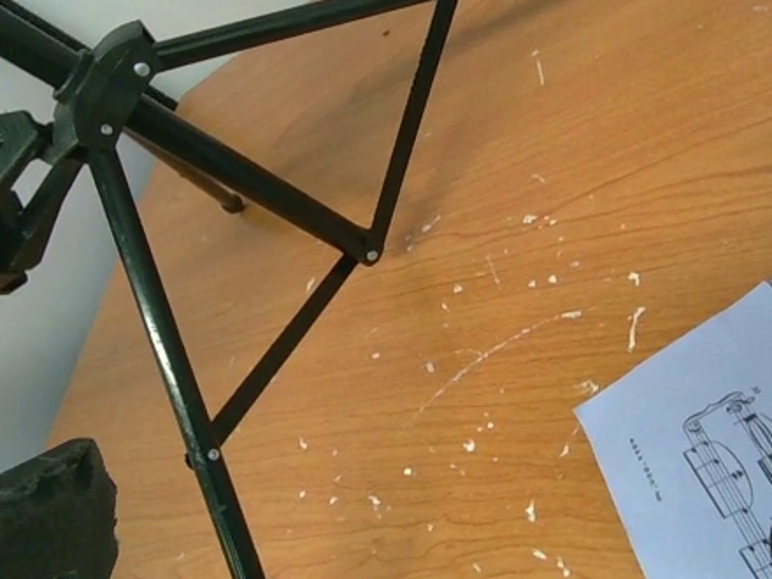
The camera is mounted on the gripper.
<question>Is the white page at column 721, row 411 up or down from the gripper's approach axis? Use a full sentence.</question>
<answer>In the end effector's frame, the vertical direction toward the white page at column 721, row 411 is down.</answer>
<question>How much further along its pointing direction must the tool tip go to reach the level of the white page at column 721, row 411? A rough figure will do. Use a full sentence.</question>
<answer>Measured along the approach axis, the fingertips are short of the white page at column 721, row 411 by 13cm.</answer>
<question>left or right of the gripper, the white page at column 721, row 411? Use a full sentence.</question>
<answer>Compared with the jaws, the white page at column 721, row 411 is off to the right.</answer>
